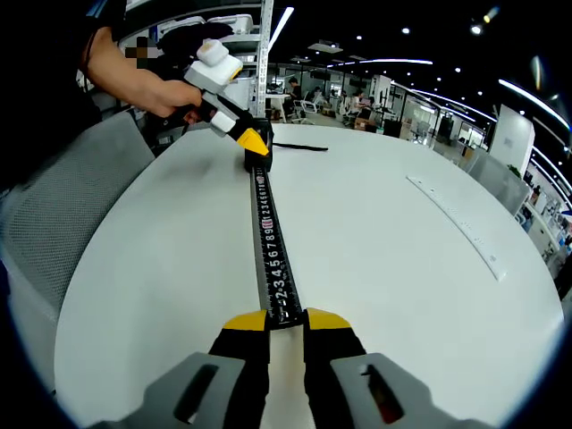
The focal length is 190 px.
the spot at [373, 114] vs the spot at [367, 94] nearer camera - the spot at [373, 114]
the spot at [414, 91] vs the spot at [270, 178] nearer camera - the spot at [270, 178]
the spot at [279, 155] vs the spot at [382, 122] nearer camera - the spot at [279, 155]
